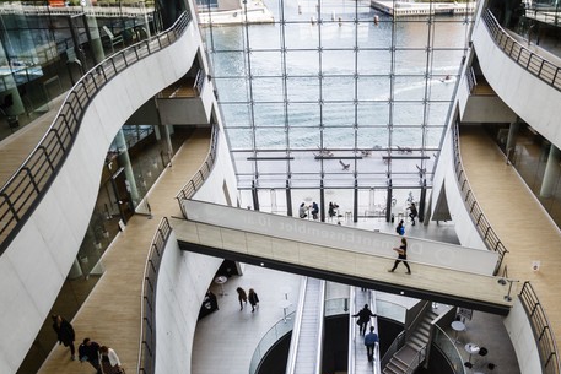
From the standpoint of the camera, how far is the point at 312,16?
20038mm

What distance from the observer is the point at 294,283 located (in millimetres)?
18535

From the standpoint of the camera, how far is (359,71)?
66.9ft

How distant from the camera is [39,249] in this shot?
7.65 m

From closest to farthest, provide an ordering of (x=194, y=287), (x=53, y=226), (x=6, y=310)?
(x=6, y=310)
(x=53, y=226)
(x=194, y=287)

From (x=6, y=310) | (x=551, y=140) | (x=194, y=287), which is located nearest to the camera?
(x=6, y=310)

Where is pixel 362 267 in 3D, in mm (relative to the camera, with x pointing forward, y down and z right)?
(12090, 2090, 2130)

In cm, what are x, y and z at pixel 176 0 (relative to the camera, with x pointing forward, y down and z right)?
(1929, -697, -383)

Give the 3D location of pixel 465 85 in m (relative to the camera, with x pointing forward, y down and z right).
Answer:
(17.65, -3.79, 6.95)

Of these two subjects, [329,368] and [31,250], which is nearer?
[31,250]

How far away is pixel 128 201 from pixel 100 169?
14.7ft

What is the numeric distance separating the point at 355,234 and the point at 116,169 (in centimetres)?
726

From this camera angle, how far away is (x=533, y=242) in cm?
1217

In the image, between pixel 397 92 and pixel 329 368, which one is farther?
pixel 397 92

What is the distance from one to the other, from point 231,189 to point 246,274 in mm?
3695

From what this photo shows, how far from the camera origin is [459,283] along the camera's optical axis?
11217mm

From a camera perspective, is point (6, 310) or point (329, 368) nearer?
point (6, 310)

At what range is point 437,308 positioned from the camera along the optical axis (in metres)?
15.7

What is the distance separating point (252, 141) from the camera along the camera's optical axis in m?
23.4

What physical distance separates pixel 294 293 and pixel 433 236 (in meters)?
6.88

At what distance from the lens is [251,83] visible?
70.6 feet

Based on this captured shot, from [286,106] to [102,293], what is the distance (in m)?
12.6

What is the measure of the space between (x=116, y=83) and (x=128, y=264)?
14.8 feet
